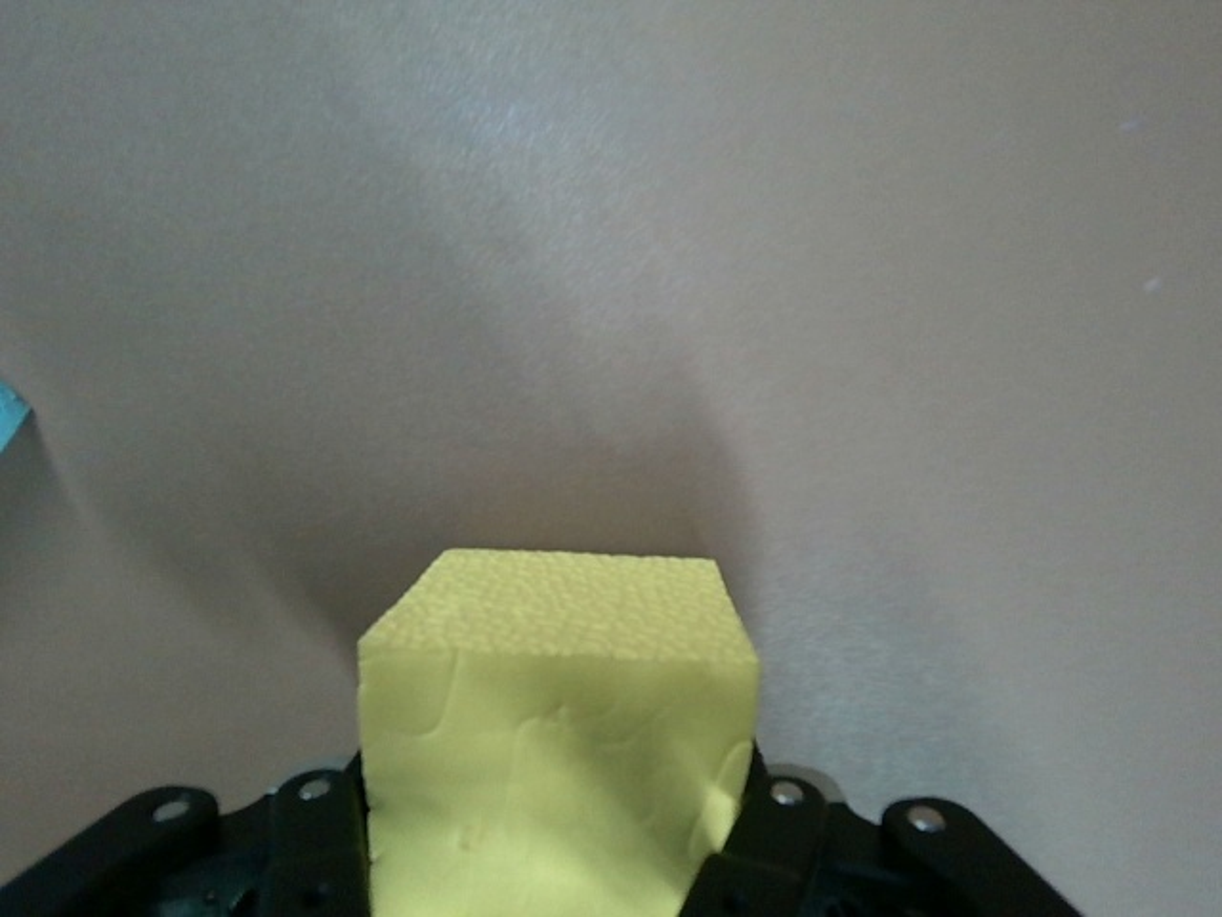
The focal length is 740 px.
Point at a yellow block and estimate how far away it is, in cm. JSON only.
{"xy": [558, 702], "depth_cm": 11.2}
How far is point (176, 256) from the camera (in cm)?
16.0
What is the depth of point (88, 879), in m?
0.091
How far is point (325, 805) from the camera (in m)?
0.110
